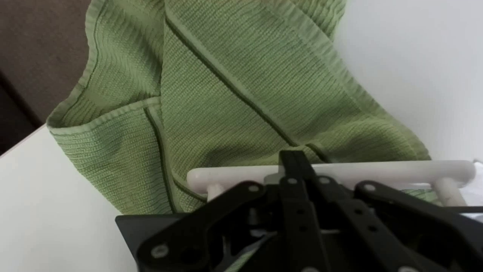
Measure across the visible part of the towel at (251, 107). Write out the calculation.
True size ≈ 26.2 cm
Opposite edges: (57, 107), (381, 107)
Size in the image = 381 − 57 = 324 px
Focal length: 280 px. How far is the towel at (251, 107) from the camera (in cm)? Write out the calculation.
Distance from the camera = focal length × true size / size in the image = 280 × 26.2 / 324 = 22.6 cm
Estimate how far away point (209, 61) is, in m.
0.203
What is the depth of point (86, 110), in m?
0.222
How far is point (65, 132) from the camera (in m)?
0.204
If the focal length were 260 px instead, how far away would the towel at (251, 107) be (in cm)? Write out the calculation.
Distance from the camera = focal length × true size / size in the image = 260 × 26.2 / 324 = 21.0 cm
